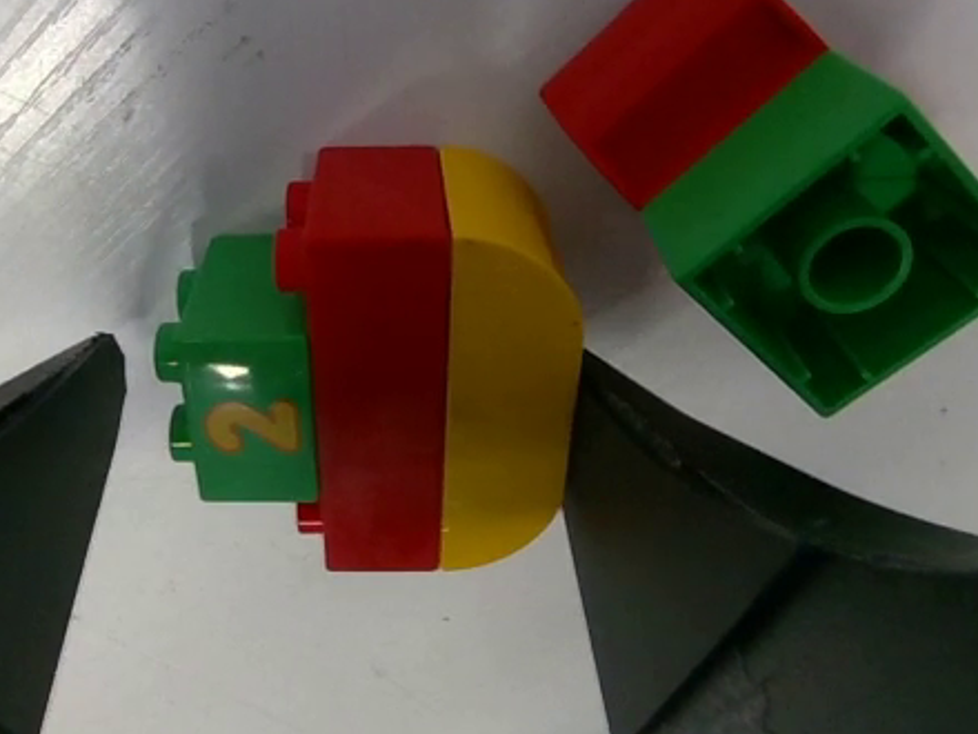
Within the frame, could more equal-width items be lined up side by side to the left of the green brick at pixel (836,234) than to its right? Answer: Yes.
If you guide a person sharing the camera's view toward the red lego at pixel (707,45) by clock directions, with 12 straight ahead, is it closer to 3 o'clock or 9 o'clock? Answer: 3 o'clock.
